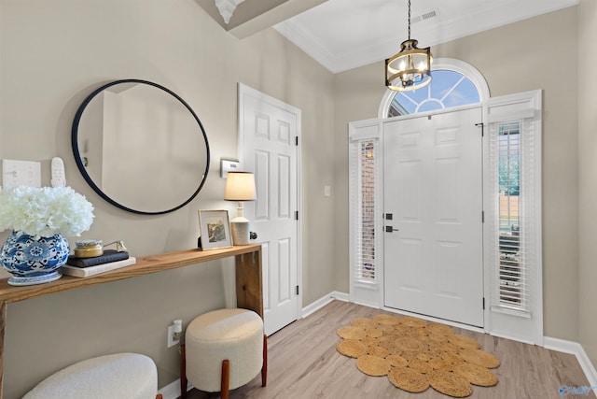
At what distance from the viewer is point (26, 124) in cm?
130

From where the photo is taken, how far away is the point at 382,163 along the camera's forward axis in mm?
3279

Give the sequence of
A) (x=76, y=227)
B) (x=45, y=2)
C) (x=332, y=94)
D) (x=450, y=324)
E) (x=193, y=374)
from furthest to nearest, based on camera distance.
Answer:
(x=332, y=94) > (x=450, y=324) > (x=193, y=374) > (x=45, y=2) > (x=76, y=227)

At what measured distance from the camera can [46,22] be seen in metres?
1.36

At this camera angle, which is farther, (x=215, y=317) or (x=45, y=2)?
(x=215, y=317)

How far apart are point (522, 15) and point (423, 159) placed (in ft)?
4.80

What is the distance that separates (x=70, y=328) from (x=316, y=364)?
5.27ft

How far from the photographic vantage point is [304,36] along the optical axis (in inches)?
119

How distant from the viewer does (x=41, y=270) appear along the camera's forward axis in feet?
3.70

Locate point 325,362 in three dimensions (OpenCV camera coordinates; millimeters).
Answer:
(205, 1254, 2240)

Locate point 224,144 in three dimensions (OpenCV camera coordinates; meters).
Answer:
(-0.57, -0.42, 2.22)

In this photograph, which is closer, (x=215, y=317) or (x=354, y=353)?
(x=215, y=317)

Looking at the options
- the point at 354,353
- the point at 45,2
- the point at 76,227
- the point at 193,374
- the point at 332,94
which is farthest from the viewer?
the point at 332,94

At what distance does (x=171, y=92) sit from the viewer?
1.85 m

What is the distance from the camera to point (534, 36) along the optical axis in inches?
99.7

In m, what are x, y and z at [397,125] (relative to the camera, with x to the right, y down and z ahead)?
(1.09, -0.81, 3.19)

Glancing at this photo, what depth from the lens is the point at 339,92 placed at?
11.9ft

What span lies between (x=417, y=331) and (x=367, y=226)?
1187mm

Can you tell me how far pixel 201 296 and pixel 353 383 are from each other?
1205mm

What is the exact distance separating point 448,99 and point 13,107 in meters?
3.30

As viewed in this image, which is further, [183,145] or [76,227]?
[183,145]

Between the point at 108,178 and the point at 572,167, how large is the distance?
335cm

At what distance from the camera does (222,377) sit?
1.62 meters
